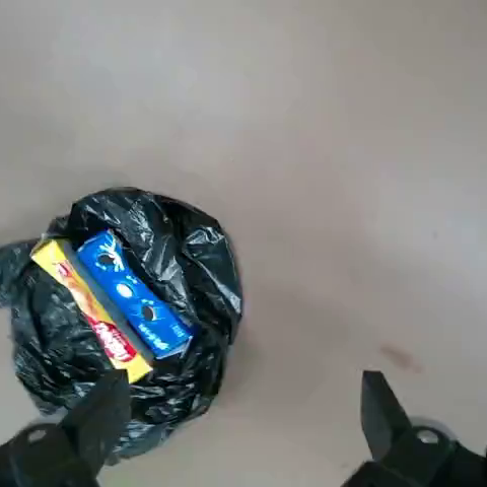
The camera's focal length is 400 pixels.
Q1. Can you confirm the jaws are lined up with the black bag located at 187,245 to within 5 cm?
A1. No

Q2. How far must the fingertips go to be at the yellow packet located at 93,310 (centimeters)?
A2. 37.5 cm

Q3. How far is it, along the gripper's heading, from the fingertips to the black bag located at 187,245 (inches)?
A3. 13.7 in

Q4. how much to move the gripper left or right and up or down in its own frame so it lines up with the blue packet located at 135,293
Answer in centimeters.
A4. Left: 16.7 cm, then down: 5.0 cm

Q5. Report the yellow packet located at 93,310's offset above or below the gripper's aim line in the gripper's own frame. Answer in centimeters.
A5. Down: 6.3 cm

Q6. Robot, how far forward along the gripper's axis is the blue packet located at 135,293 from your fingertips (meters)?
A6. 0.339 m

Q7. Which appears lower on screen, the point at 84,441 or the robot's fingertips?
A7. The point at 84,441

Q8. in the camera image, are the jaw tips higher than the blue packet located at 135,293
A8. No

